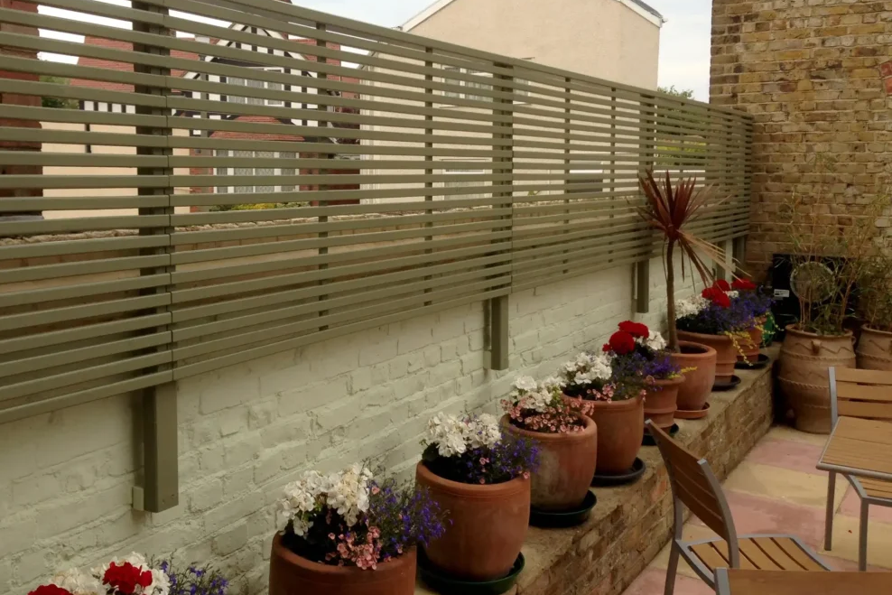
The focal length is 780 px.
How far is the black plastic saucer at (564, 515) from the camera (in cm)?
316.8
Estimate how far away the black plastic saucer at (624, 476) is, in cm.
364.3
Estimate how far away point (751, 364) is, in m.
6.05
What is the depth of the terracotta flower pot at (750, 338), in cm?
598.0
